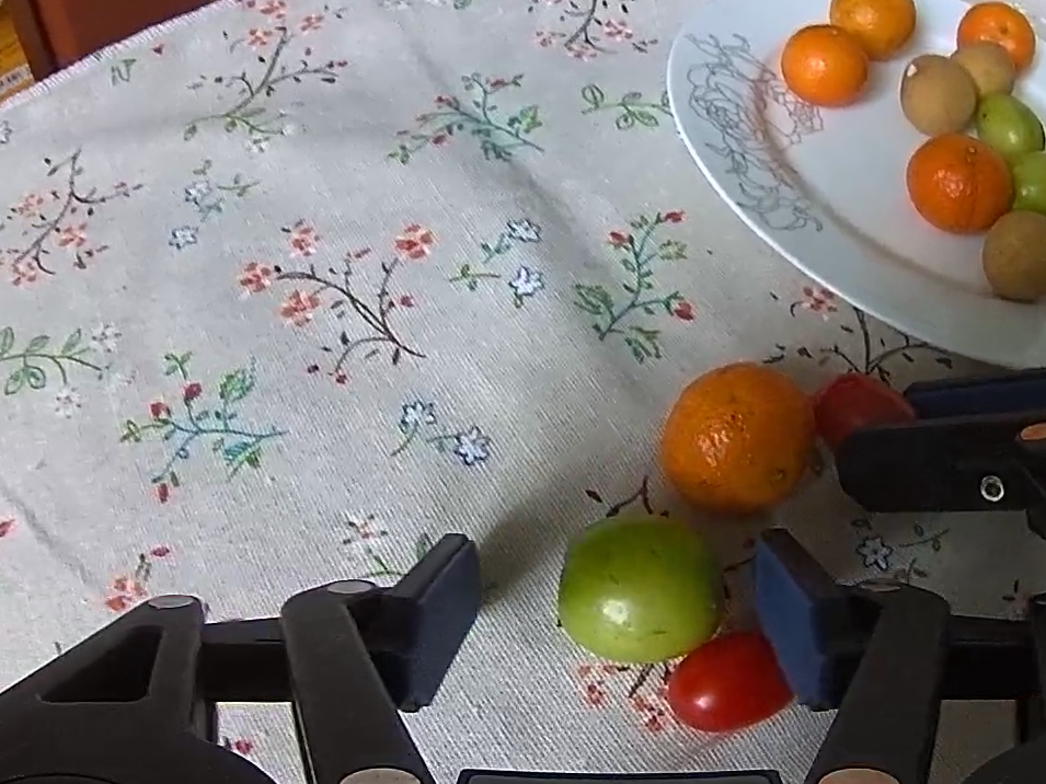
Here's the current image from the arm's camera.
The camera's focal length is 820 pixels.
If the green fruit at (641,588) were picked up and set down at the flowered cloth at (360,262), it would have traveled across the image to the left.
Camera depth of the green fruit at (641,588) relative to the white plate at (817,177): closer.
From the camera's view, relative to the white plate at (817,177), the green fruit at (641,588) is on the left.
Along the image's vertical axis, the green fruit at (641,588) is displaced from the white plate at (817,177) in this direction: down.
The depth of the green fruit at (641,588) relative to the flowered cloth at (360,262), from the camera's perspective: closer.
